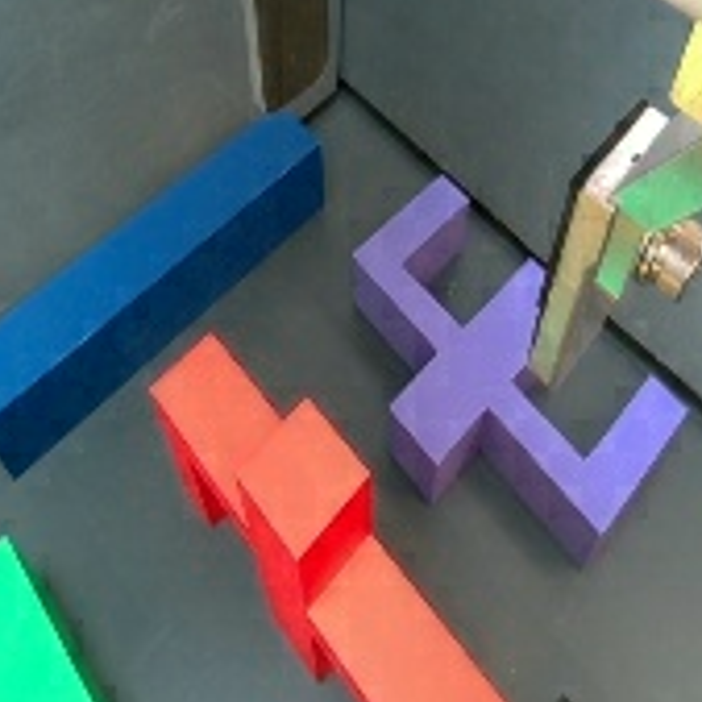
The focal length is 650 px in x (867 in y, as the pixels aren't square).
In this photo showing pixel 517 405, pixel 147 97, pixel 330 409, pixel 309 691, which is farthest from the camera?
pixel 147 97

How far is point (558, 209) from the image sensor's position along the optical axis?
1.163 feet

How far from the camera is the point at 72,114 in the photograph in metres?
0.346

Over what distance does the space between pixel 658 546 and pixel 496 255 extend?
0.474ft

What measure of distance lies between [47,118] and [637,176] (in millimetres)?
318

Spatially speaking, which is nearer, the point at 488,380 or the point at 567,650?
the point at 567,650

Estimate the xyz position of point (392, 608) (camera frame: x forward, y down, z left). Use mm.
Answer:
(216, 63, -14)

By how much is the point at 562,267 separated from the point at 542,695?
0.616 feet

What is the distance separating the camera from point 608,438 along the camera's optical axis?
284mm

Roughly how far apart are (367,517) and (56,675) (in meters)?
0.124

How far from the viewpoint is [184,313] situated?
34.6 cm

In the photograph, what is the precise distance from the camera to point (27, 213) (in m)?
0.338

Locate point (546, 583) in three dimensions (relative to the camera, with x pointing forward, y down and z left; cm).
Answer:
(28.7, 7.7, -8.6)

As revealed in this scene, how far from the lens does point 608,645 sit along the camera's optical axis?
0.274 metres

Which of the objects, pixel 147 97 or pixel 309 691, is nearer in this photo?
pixel 309 691

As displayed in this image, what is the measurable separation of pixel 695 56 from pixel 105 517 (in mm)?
282

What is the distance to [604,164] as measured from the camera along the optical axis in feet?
0.376

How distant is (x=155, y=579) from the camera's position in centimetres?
29.2

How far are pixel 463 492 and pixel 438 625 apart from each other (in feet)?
0.323

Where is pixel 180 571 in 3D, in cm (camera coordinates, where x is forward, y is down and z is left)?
(29.4, 7.4, 7.6)

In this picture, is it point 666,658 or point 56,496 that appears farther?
point 56,496

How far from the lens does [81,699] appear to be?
0.772 feet

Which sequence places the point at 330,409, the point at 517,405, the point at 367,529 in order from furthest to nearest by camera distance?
1. the point at 330,409
2. the point at 517,405
3. the point at 367,529
